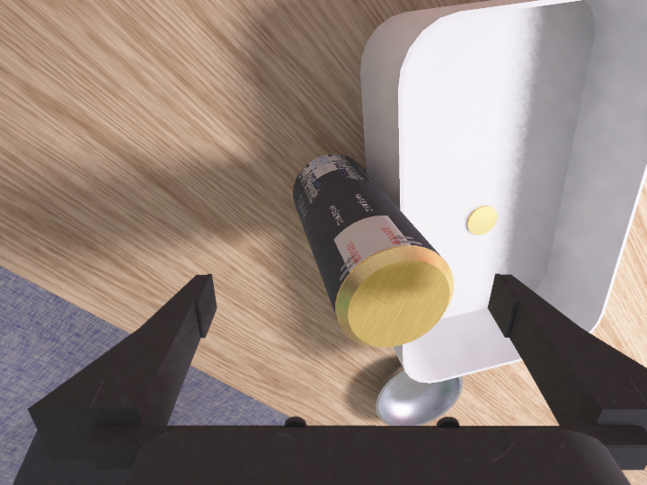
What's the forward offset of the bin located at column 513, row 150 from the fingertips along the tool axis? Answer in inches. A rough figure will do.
Roughly 7 inches
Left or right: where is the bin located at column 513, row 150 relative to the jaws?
Right
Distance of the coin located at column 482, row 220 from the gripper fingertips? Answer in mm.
Roughly 202 millimetres
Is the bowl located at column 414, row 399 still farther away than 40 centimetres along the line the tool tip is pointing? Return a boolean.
False
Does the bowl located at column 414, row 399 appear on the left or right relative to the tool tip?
Right
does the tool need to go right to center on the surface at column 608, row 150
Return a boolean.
True
